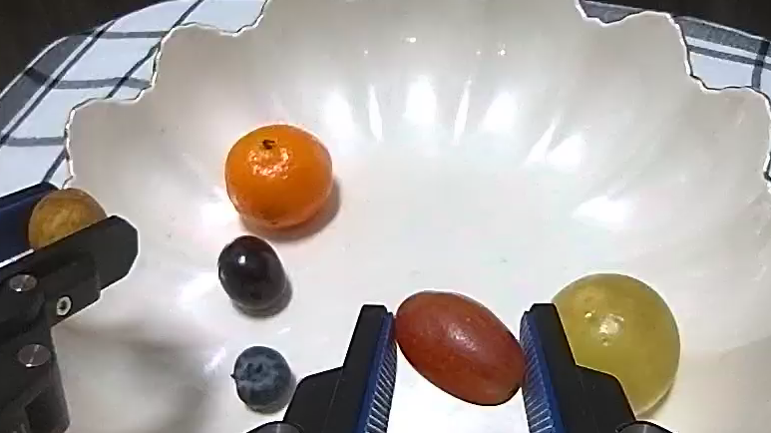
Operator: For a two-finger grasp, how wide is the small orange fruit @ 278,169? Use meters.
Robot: 0.045 meters
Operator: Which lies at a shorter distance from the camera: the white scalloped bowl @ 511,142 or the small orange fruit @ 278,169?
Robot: The small orange fruit
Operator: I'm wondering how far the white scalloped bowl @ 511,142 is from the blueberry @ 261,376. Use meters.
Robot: 0.153 meters
